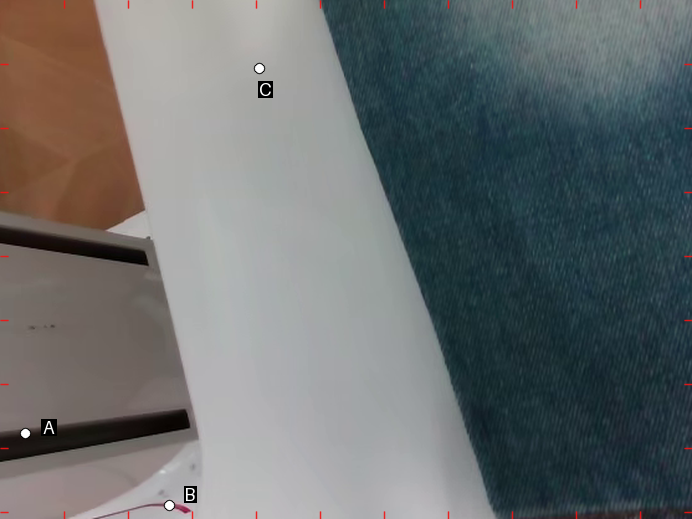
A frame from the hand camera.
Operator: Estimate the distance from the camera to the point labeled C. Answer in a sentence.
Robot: It's about 26.7 centimetres away.
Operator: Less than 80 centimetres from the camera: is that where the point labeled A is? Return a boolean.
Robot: True
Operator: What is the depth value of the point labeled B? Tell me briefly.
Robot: 77.6 centimetres from the camera.
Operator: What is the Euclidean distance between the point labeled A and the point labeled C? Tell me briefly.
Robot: Just about 33.5 centimetres.
